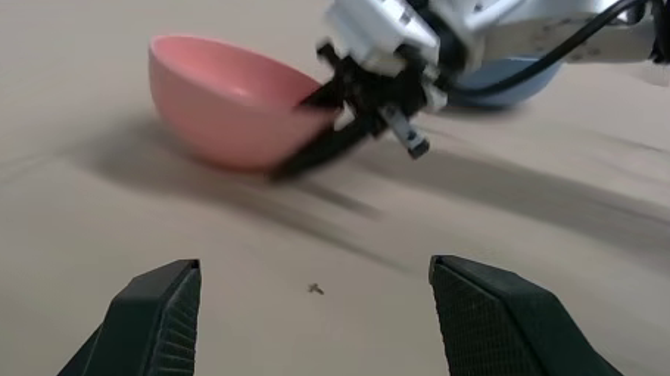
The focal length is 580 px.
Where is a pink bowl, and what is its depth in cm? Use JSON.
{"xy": [226, 98], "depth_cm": 33.8}
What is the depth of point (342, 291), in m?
0.30
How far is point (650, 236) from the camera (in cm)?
36.5
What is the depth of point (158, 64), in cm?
35.7
